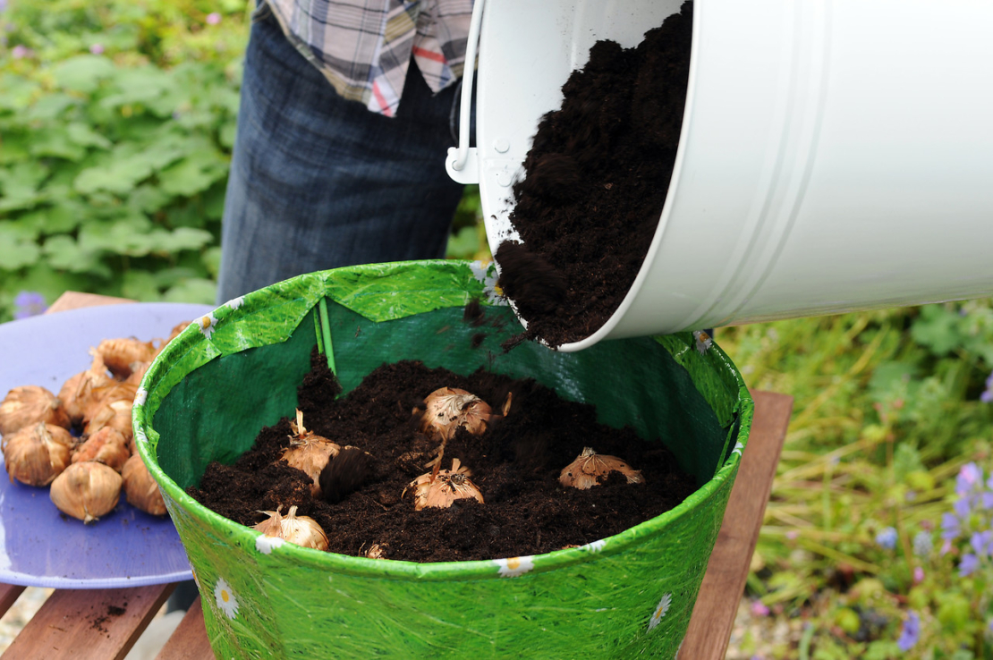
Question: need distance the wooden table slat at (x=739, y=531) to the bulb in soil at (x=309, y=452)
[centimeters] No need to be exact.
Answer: roughly 29cm

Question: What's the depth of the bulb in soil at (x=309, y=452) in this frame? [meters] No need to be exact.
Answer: About 0.75m.

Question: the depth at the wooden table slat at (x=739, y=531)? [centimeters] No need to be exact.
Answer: Its depth is about 82cm.

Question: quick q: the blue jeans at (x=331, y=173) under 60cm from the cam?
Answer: No

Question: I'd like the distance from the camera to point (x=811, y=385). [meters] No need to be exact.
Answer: Roughly 1.34m.

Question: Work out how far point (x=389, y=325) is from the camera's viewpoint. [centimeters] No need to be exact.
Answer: Depth: 84cm.

